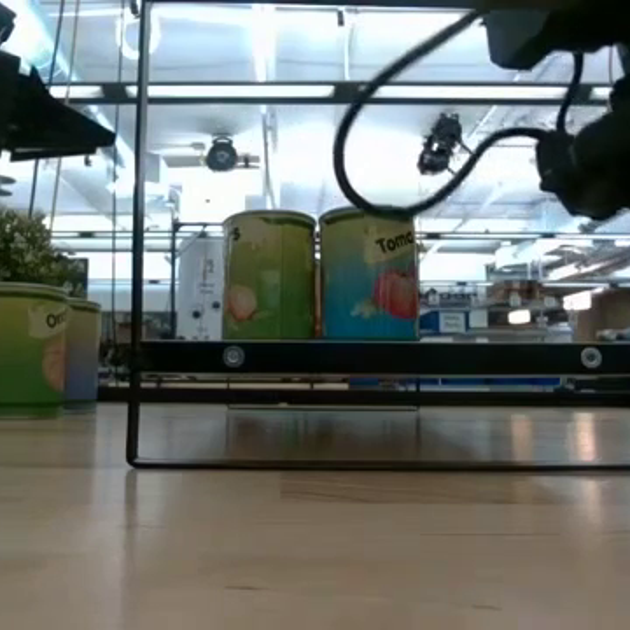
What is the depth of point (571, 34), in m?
0.301
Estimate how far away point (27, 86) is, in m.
0.399
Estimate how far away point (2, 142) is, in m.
0.387
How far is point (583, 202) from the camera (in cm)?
35.5
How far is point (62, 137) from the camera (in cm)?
43.4
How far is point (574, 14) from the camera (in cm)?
29.1
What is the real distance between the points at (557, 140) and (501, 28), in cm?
7.4
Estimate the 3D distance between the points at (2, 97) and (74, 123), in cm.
6.5
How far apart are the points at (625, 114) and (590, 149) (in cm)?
2.0
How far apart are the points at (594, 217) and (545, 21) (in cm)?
13.7
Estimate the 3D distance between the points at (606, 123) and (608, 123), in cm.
0.1
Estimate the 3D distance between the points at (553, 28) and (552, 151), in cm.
7.3
